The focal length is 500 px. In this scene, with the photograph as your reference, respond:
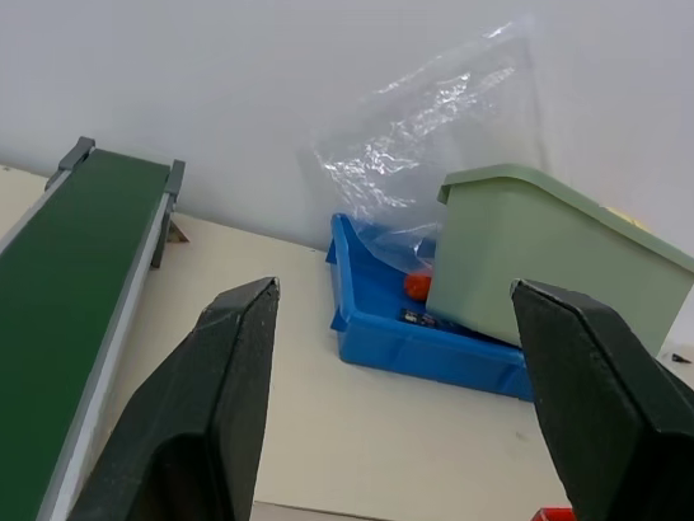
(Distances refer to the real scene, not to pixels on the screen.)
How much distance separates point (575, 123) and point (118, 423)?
67.9 cm

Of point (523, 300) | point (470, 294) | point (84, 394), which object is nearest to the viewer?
point (523, 300)

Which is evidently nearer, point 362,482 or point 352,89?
point 362,482

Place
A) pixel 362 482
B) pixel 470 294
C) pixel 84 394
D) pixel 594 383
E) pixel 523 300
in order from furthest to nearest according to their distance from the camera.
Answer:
pixel 470 294, pixel 362 482, pixel 84 394, pixel 523 300, pixel 594 383

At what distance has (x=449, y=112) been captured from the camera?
59.9 centimetres

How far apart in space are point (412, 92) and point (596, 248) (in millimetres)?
272

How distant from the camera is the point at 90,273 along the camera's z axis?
352 millimetres

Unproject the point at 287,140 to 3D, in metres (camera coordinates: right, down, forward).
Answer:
(-0.072, -0.145, 0.611)

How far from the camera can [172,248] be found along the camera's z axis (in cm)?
55.5

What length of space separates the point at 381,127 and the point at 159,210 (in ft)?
0.894

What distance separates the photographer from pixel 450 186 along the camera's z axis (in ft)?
1.783

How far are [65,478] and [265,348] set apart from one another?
0.588ft

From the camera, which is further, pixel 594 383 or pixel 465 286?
pixel 465 286

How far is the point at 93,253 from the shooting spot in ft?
1.234

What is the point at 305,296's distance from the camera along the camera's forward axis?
0.552m

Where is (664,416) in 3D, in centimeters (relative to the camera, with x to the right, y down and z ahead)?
(3.9, 1.9, 6.1)

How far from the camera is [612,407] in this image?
0.215ft

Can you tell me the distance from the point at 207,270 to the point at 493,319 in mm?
299

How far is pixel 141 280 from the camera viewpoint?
1.222 ft

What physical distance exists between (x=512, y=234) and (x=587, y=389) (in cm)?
40.6

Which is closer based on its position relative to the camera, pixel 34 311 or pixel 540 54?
pixel 34 311

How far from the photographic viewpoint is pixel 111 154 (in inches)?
22.15

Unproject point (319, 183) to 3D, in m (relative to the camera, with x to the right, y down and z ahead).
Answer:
(-0.035, -0.096, 0.631)
